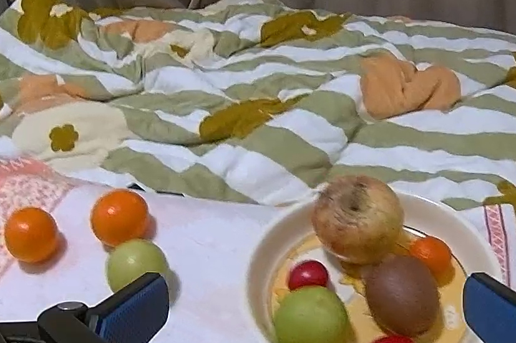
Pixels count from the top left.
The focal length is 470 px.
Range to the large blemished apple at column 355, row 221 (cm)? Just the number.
34.9
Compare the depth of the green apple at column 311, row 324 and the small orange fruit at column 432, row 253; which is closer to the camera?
green apple
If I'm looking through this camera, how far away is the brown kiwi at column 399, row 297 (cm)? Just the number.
31.3
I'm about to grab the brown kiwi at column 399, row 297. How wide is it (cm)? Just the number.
5.2
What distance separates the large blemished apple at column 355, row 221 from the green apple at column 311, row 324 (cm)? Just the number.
8.9
